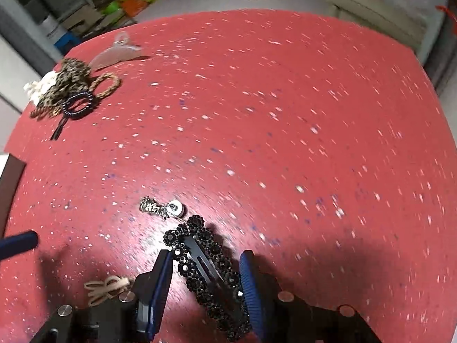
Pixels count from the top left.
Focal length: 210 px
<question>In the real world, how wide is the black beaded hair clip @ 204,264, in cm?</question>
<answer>2.8 cm.</answer>
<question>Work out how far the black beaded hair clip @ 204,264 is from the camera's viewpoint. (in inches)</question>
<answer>4.8 in.</answer>
